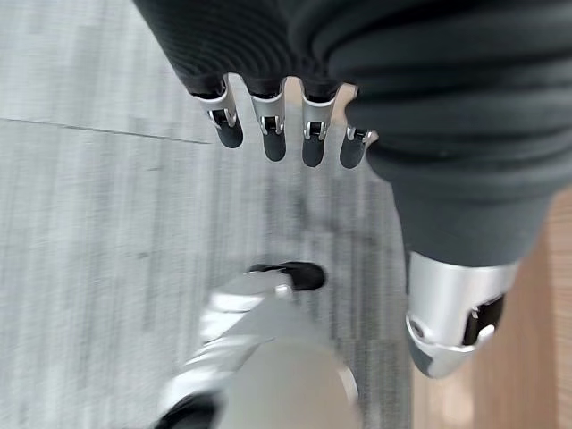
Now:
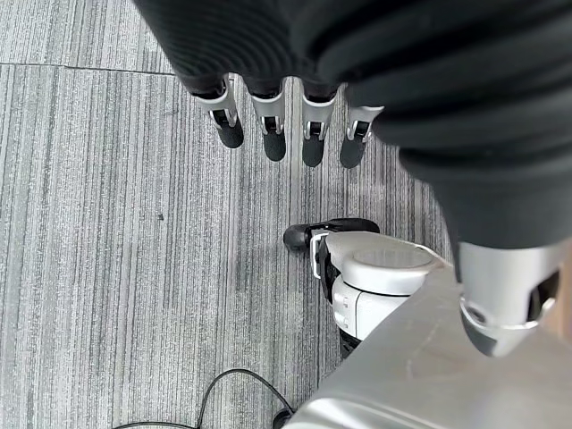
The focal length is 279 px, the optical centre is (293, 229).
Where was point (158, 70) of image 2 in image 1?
[147, 133]
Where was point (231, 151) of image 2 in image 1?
[206, 201]
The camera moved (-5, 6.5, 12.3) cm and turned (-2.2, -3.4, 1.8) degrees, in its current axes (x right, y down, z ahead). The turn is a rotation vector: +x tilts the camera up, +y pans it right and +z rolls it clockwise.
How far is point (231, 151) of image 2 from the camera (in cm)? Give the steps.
Same point in image 1: (206, 201)
Lens distortion: small
Without the rotation = (206, 201) rotated by (2.2, 3.4, -1.8) degrees = (223, 193)
Parallax in y = 193 - 151 = 42 px
Pixels from centre = 193 - 229 = -36 px
Depth = (focal length * move down - pixels from centre * move ahead) / parallax = (279 * 6.5 - (-36) * 12.3) / 42 = (1813.5 - (-442.8)) / 42 = 2256.3 / 42 = 53.7 cm
